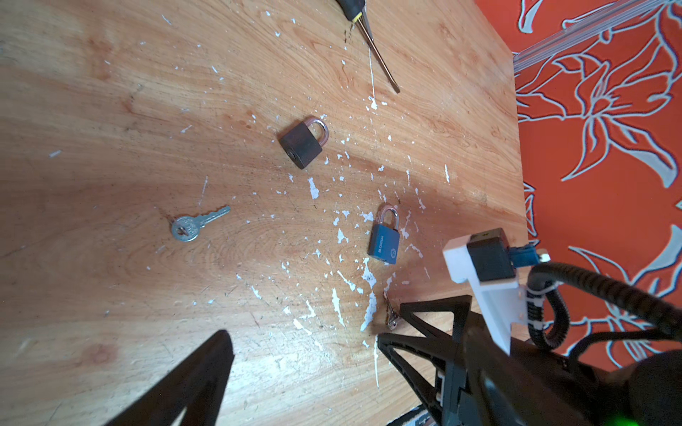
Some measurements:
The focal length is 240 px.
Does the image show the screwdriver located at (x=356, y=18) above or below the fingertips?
above

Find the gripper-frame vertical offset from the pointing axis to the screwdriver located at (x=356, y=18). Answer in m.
up: 0.145

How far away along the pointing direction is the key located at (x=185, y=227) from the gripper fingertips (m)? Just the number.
0.084

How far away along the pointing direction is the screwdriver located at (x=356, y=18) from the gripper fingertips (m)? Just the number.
0.284

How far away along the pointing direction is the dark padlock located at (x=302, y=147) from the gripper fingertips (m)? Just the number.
0.158

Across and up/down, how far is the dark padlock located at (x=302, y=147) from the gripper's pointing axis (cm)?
left: 3.8 / up: 3.4

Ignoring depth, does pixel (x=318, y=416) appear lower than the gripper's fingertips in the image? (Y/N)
Y

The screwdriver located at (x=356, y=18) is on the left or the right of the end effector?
right

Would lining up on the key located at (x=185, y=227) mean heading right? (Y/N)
N

